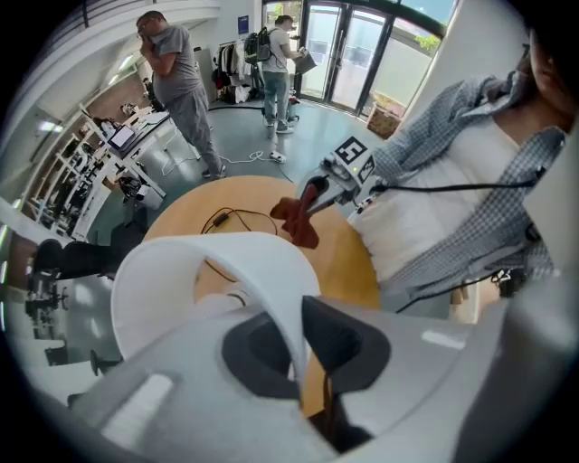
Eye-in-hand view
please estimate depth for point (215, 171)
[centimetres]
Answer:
127.4
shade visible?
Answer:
yes
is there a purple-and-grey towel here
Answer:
no
